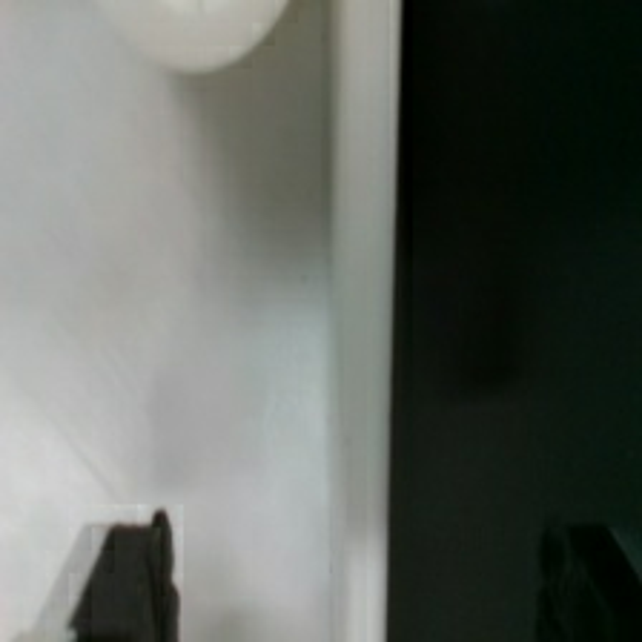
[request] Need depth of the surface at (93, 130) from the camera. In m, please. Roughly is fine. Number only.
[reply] 0.08
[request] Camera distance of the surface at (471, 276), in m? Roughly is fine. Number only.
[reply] 0.10
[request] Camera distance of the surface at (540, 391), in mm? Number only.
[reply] 105
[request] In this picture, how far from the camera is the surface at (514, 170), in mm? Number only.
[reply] 94
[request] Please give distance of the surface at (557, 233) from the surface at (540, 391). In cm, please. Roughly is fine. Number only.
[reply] 2
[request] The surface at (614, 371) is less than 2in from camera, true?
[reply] No.
